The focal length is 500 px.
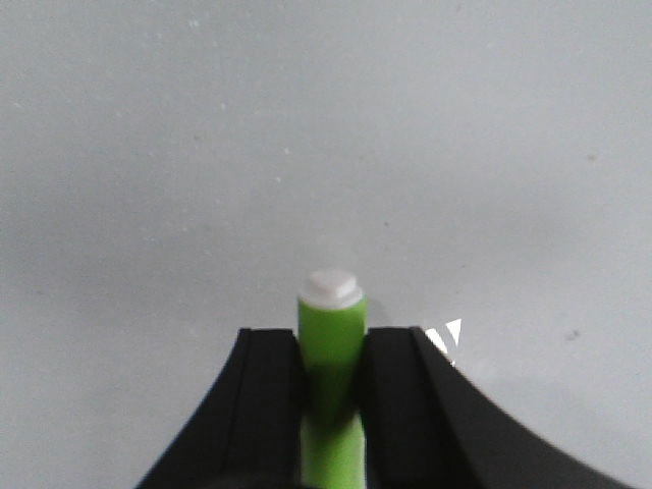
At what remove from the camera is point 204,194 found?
0.144 metres

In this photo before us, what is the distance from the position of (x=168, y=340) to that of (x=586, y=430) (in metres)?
0.132

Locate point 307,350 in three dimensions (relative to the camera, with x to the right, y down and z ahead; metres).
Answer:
(-0.003, 0.025, 0.107)

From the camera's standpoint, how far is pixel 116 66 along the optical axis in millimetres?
137

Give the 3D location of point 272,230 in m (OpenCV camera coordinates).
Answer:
(-0.015, -0.001, 0.146)

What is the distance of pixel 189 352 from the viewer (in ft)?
0.500

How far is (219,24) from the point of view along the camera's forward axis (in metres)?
0.134

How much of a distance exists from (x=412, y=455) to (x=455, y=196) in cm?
8.3

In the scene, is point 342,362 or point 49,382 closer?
point 342,362

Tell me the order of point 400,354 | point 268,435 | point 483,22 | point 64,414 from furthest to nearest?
point 64,414 > point 483,22 > point 400,354 > point 268,435

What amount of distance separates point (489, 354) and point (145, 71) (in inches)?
5.04

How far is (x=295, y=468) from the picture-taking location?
0.255 ft

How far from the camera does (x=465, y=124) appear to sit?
140 mm

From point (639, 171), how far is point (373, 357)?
0.098 meters

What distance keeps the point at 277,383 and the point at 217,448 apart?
1.8 cm

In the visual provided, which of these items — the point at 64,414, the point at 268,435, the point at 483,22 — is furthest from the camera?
the point at 64,414

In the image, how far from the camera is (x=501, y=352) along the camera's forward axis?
15.3 cm

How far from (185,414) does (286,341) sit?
0.226ft

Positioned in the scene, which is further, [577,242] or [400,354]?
[577,242]

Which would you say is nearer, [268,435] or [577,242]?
[268,435]

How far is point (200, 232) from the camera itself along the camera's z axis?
0.146 metres

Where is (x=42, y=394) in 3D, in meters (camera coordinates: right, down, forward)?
(-0.086, 0.049, 0.155)

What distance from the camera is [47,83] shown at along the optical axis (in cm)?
13.7
